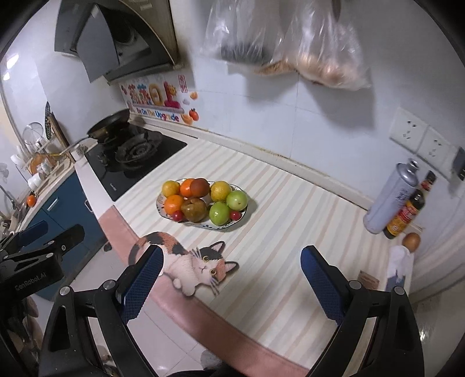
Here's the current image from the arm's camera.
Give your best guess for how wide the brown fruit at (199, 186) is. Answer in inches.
I'd say 2.1 inches.
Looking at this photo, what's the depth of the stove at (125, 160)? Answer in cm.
Roughly 70.1 centimetres.
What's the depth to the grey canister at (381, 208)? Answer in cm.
Looks like 34.9 centimetres.
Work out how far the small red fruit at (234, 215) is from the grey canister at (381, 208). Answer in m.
roughly 0.402 metres
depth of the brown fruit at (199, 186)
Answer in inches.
Somewhere near 18.6 inches.
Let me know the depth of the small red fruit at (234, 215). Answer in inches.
I'd say 17.9 inches.
